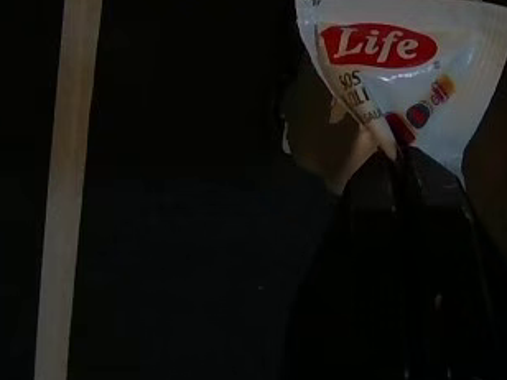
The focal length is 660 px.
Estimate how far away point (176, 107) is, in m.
0.57
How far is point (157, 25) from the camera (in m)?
0.56
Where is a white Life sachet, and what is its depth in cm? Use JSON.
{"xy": [402, 78], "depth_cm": 11.6}
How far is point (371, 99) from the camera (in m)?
0.11
